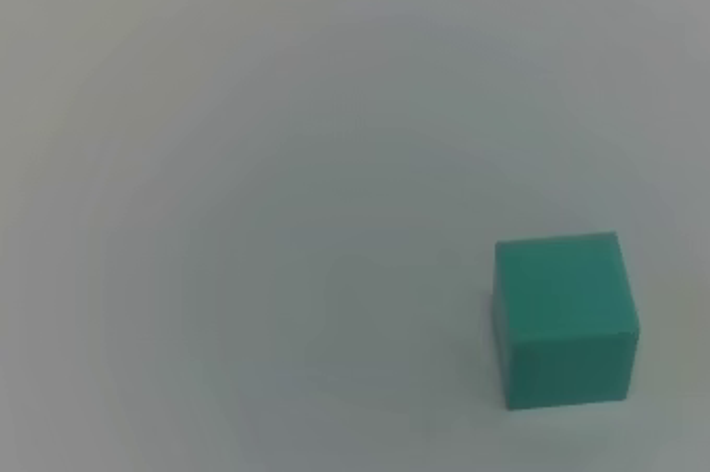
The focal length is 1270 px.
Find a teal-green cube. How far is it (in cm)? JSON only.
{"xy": [566, 316], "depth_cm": 39.4}
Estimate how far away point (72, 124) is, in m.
0.504
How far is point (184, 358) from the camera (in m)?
0.439
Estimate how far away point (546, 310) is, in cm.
39.6
